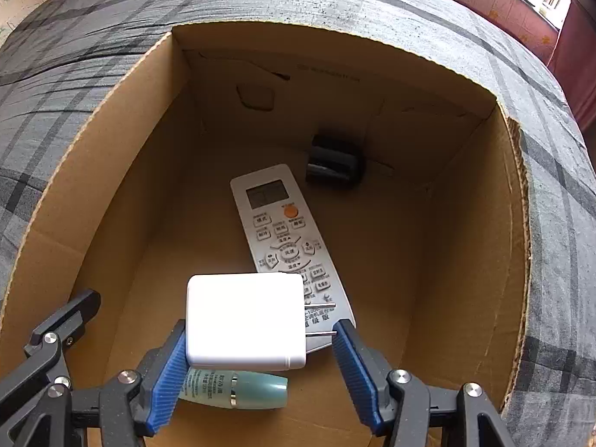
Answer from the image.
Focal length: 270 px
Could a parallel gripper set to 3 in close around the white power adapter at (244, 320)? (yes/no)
yes
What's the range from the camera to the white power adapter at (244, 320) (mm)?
105
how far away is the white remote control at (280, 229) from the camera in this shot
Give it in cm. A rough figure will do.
17
